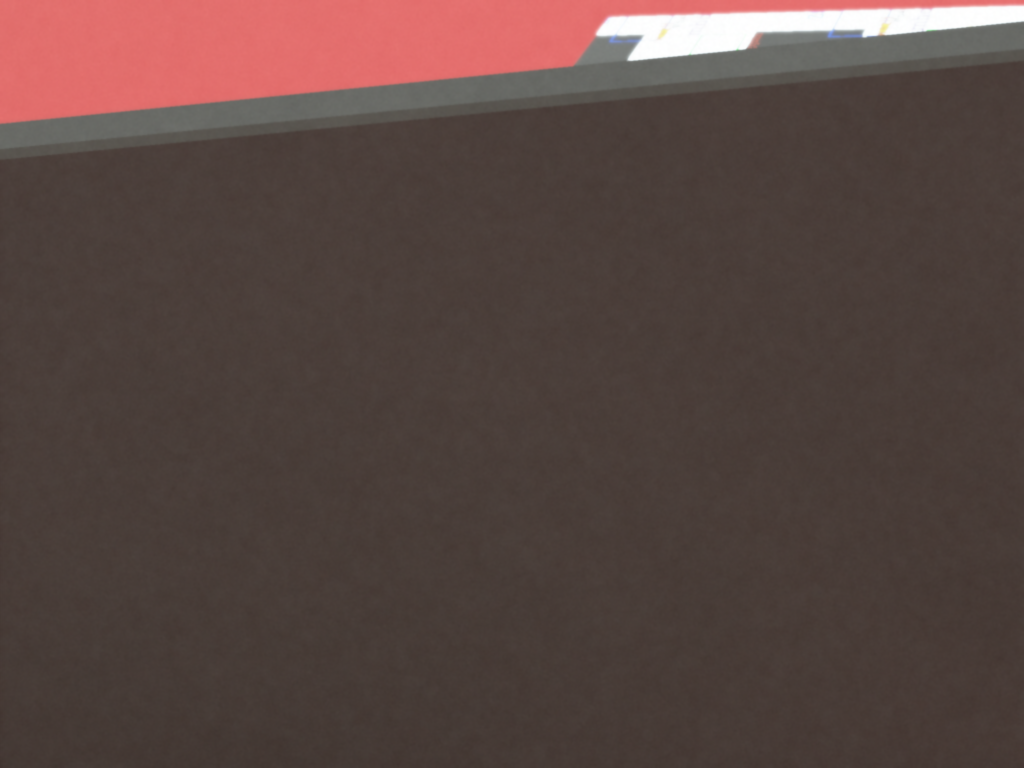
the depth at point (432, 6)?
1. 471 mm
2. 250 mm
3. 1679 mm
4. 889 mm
4.
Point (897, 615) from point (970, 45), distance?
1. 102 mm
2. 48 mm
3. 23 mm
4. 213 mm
1.
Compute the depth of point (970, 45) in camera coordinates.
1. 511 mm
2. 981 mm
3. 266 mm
3.
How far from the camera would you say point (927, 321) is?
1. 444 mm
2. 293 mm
2.
